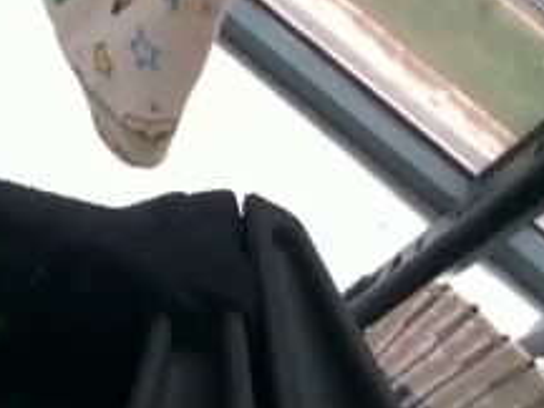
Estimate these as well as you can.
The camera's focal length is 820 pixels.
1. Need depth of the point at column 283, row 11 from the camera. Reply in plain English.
The point at column 283, row 11 sits 155.5 centimeters from the camera.
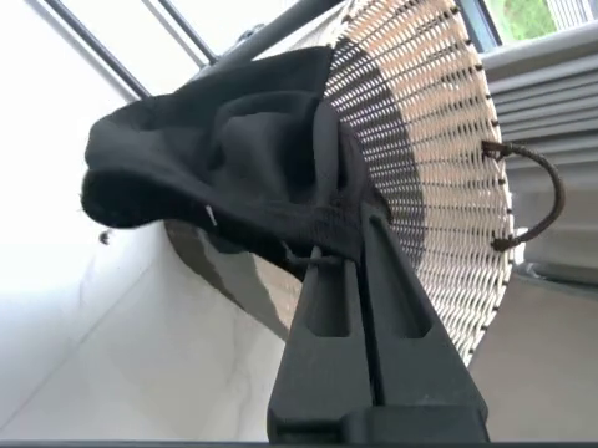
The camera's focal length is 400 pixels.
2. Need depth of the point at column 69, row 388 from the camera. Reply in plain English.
The point at column 69, row 388 sits 66.5 centimeters from the camera.
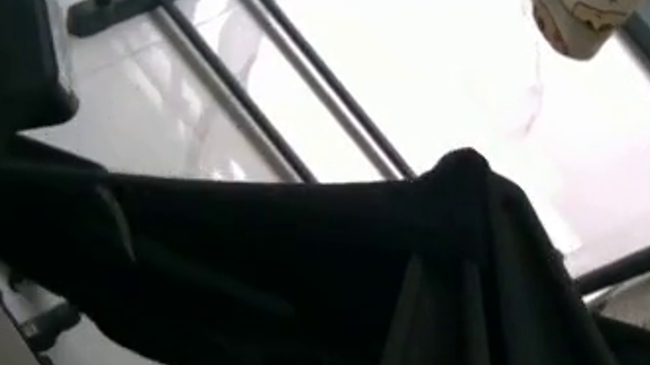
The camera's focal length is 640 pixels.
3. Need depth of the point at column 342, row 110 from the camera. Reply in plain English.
The point at column 342, row 110 sits 106.8 centimeters from the camera.
